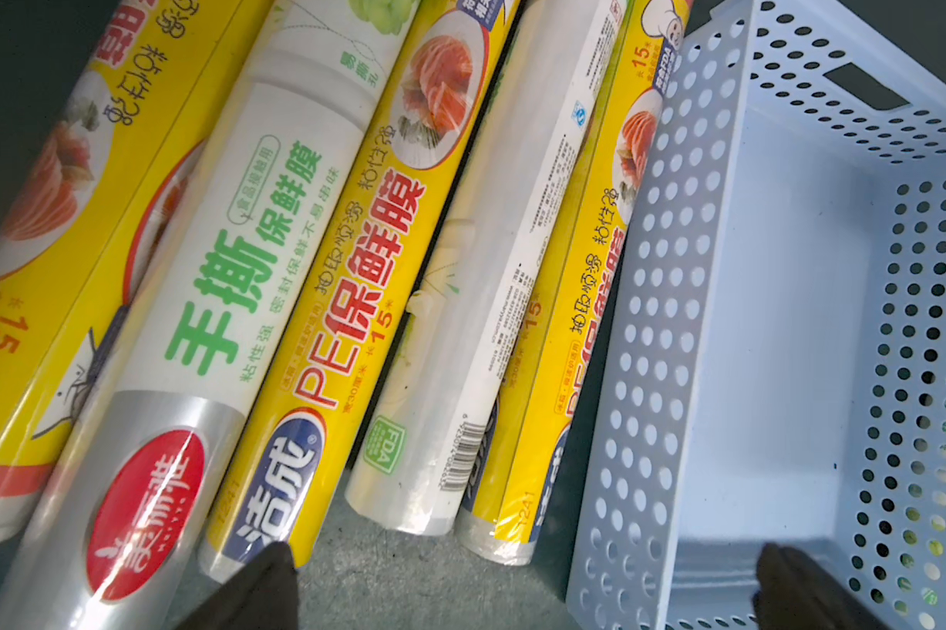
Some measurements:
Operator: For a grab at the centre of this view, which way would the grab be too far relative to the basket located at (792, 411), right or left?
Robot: Left
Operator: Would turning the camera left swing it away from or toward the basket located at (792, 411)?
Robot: Away from
